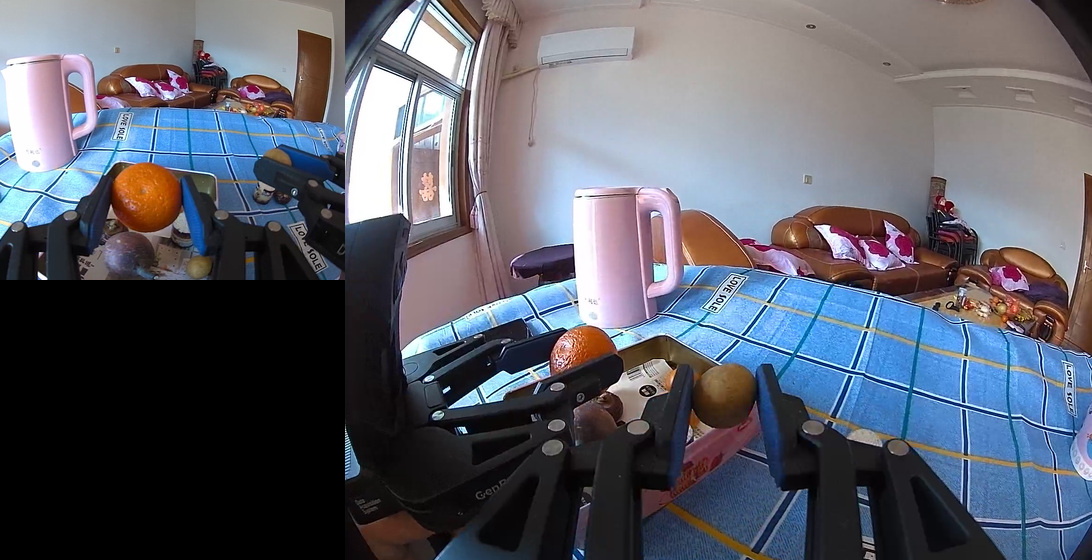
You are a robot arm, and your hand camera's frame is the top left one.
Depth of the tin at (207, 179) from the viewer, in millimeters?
About 254 mm
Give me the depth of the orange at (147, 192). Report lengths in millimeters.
About 102 mm
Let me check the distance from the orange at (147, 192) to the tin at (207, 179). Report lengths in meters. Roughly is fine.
About 0.17 m
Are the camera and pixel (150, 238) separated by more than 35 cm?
No
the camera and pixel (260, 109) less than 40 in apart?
No
